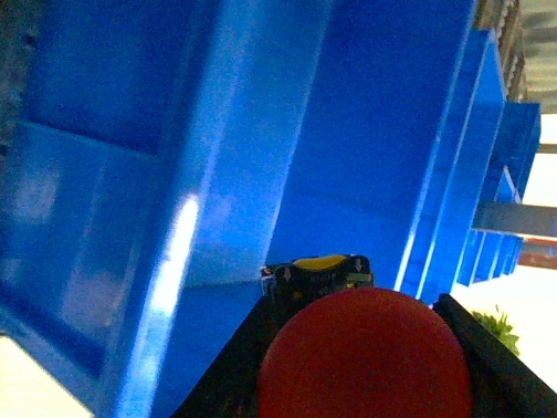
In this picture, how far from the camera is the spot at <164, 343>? 0.193 meters.
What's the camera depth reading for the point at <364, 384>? 0.068 meters.
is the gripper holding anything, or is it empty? looks empty
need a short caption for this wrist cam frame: Gripper over blue bins
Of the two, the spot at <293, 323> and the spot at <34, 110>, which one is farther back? The spot at <34, 110>.
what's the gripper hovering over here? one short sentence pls It's above some blue plastic bins with open compartments.
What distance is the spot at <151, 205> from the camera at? 0.180 meters.
